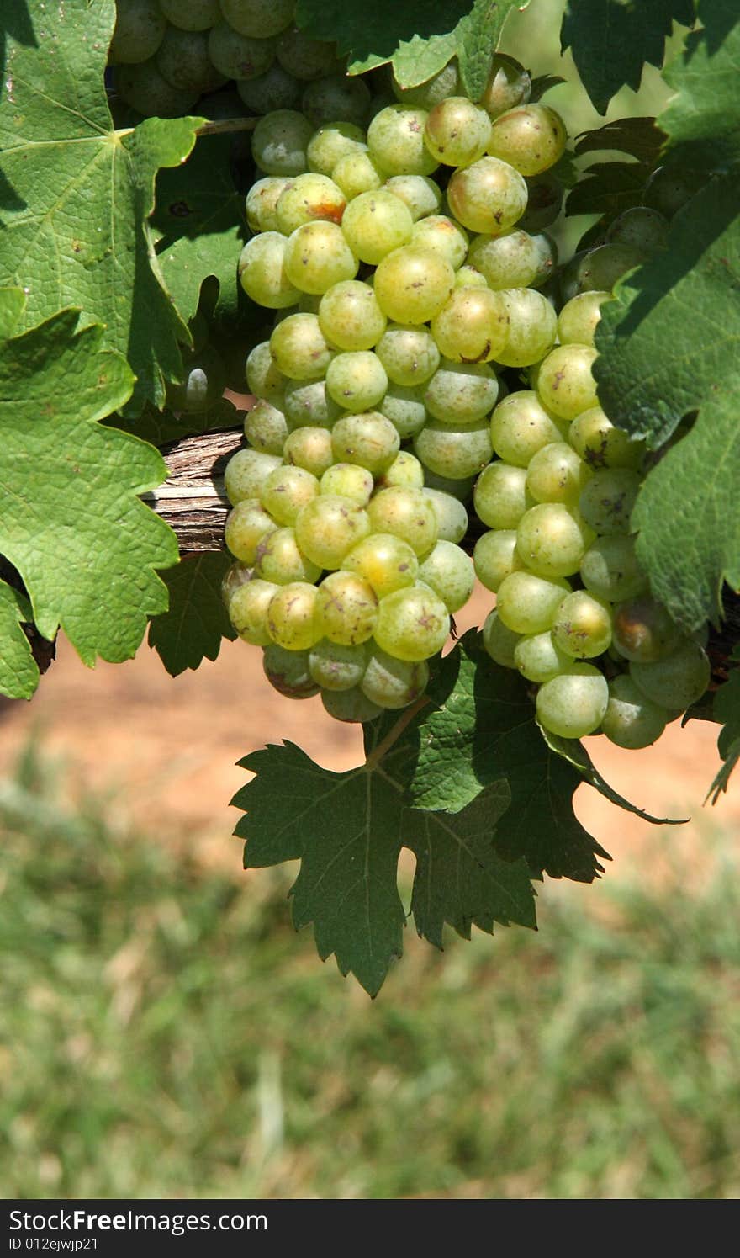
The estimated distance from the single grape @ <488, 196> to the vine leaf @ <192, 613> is 13.3 centimeters.
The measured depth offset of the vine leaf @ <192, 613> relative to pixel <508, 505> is 7.9 centimeters.
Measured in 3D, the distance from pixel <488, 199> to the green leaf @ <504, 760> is 11.0 centimeters.
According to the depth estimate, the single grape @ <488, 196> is 38.1 centimeters from the camera.
